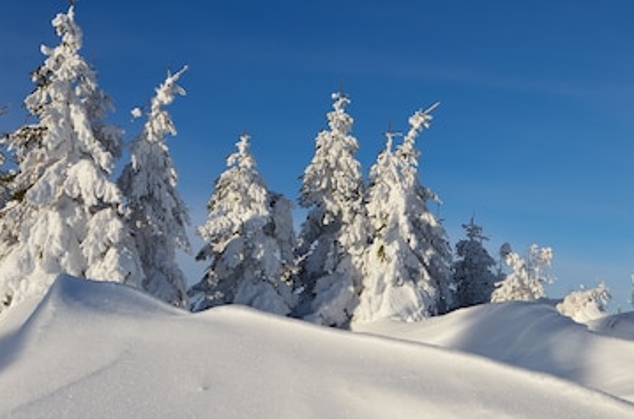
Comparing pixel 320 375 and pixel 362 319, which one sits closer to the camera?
pixel 320 375

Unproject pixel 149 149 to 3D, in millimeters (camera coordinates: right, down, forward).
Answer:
(-5277, -1841, 19194)

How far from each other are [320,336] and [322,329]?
15 centimetres

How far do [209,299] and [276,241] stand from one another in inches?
145

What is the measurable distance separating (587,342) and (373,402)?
4.17 metres

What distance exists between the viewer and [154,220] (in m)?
19.2

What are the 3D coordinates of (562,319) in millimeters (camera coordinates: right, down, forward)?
(3066, 1375, 7390)

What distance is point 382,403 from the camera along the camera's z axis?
108 inches

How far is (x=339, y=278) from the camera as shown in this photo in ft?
85.3

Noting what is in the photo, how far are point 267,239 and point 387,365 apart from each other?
66.3 feet

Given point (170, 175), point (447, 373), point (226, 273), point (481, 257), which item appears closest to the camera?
point (447, 373)

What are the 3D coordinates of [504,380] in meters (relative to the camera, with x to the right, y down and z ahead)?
(0.88, 0.81, 2.76)

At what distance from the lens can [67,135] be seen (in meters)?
15.4

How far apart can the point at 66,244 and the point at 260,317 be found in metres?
12.2

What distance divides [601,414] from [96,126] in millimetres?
17582

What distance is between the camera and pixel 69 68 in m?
15.8

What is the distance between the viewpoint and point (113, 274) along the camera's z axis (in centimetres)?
1412

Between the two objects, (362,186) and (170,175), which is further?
(362,186)

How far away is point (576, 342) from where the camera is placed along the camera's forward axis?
20.2ft

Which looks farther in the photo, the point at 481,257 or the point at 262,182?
the point at 481,257

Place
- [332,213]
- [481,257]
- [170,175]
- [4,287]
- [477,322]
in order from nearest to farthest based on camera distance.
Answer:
[477,322] < [4,287] < [170,175] < [332,213] < [481,257]

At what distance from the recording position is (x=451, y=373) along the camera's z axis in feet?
9.51

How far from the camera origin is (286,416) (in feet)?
8.69
